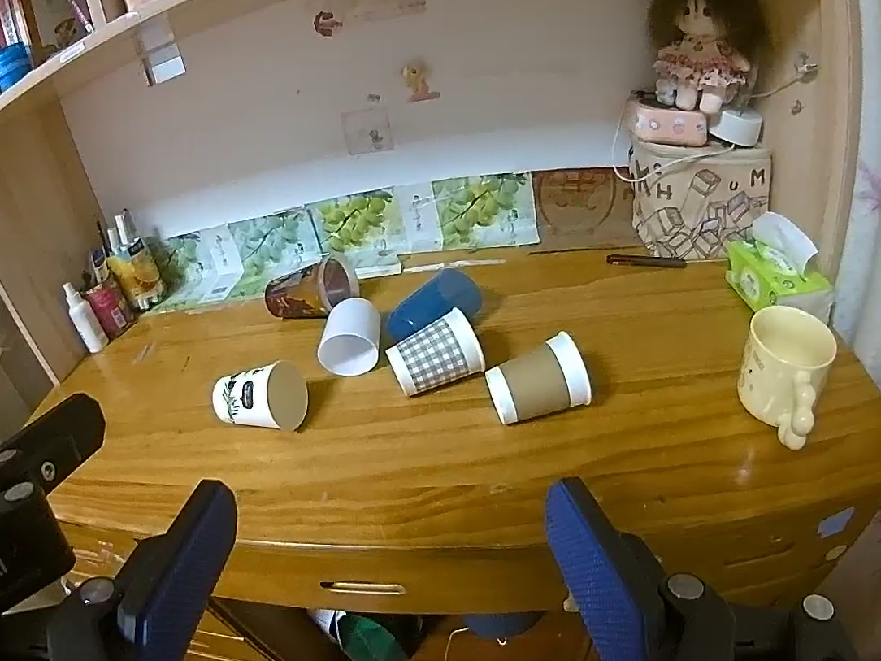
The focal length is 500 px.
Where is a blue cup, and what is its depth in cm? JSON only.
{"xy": [450, 289], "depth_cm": 56.8}
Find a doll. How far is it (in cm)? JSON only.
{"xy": [703, 18], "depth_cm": 43.6}
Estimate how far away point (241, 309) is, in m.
0.764
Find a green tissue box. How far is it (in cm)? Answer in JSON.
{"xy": [761, 275], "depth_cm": 44.8}
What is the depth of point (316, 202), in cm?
78.9
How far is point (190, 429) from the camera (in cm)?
55.0
